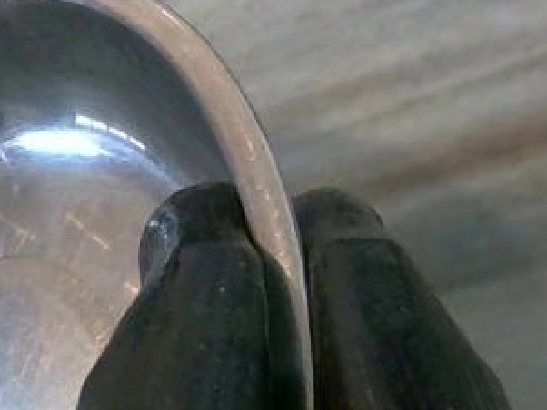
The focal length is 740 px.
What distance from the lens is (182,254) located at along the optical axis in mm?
76

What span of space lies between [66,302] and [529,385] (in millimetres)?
85

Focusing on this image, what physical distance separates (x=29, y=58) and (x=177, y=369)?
0.314 ft

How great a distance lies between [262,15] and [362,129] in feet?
0.21

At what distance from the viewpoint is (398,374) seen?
0.06 meters

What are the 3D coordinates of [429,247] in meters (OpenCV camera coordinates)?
(0.028, 0.008, 0.136)

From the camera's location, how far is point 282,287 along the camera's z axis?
2.95 inches

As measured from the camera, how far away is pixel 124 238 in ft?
0.46

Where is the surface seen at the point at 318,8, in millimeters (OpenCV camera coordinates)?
(12, -54, 200)

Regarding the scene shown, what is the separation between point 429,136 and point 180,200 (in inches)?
3.14

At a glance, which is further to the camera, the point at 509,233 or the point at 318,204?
the point at 509,233

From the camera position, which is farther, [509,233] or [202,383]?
[509,233]

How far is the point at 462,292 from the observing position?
128mm

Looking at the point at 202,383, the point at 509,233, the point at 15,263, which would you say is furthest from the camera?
the point at 15,263

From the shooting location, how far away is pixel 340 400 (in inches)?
2.46

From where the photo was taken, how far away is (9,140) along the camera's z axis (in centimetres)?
15.8

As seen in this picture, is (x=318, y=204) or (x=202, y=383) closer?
(x=202, y=383)

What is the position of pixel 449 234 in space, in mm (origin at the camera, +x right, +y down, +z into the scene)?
(32, 5, 136)

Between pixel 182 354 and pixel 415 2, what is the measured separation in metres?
0.14

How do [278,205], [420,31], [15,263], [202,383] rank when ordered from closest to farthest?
[202,383] < [278,205] < [15,263] < [420,31]

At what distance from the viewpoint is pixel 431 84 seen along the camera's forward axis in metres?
0.16

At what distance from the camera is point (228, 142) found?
88mm

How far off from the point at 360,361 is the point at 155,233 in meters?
0.03
